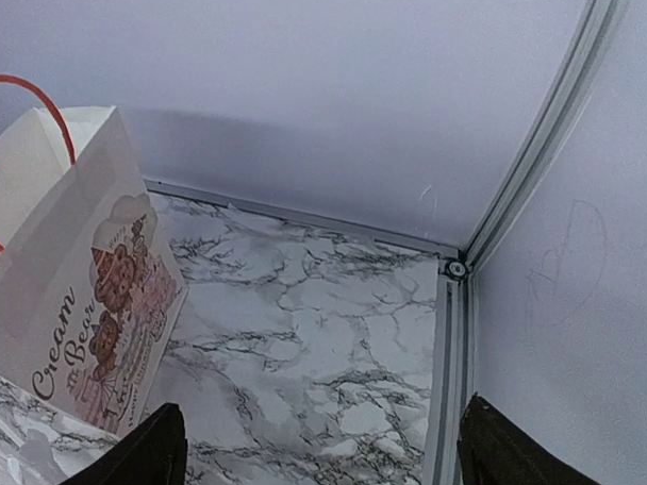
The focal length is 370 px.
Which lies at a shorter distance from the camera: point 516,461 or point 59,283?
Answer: The closer one is point 516,461.
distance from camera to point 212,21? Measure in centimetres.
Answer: Roughly 37.2 centimeters.
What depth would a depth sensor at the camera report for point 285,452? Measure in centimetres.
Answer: It's about 34.7 centimeters away.
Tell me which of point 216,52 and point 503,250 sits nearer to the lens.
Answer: Point 216,52, it seems.
